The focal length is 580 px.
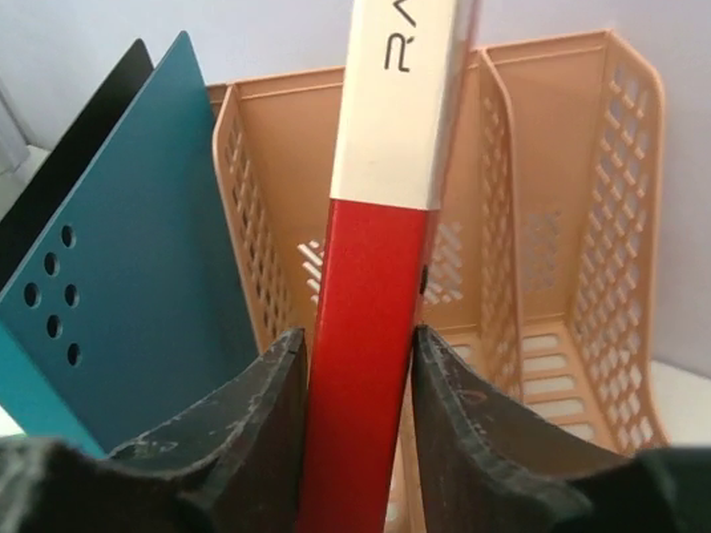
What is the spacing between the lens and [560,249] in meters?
0.47

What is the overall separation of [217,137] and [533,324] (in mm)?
340

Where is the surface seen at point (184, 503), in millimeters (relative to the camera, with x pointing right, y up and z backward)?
(-15, -21, -51)

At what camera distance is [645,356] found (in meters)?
0.36

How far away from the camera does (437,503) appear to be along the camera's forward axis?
10.5cm

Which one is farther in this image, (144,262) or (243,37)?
(243,37)

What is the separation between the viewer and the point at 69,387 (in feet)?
0.65

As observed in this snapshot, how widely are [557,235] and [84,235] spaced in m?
0.36

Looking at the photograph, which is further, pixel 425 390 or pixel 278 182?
pixel 278 182

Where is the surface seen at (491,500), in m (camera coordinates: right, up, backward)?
(0.014, -0.025, -0.061)

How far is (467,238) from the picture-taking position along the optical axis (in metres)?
0.46

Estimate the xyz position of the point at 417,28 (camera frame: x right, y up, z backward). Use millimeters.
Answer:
(12, 45, -108)

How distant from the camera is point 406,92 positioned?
111mm

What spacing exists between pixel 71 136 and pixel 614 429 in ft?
1.34

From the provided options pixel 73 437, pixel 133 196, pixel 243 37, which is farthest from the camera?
pixel 243 37

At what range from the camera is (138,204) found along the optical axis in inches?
10.23

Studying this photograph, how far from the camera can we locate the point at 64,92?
0.84 meters

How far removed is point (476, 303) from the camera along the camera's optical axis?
50.3 centimetres

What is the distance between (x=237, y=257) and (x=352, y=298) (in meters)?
0.22

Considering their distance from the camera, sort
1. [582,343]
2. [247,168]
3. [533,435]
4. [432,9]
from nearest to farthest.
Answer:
[533,435], [432,9], [247,168], [582,343]

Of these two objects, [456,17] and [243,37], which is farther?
[243,37]

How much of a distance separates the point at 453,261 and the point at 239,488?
0.42 meters

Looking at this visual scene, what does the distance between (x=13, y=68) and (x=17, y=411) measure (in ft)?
2.89
